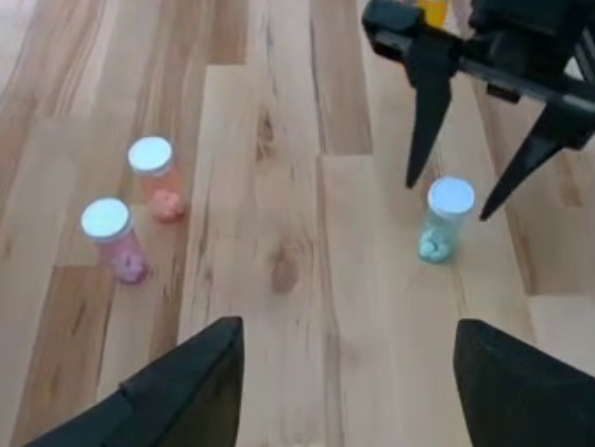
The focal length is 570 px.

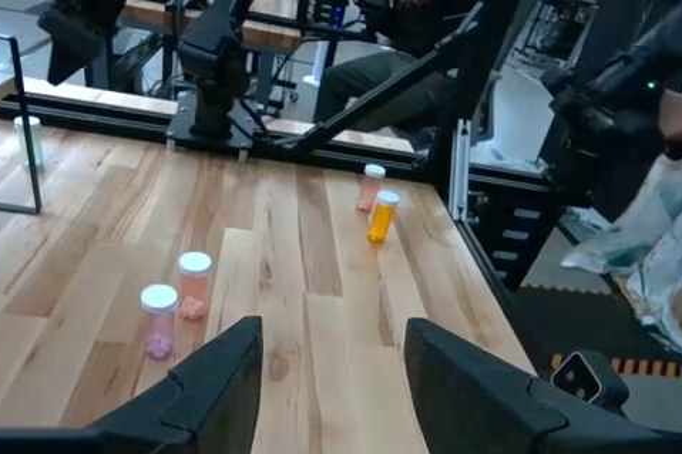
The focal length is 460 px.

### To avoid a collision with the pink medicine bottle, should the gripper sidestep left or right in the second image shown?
right

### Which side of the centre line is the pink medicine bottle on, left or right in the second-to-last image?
left

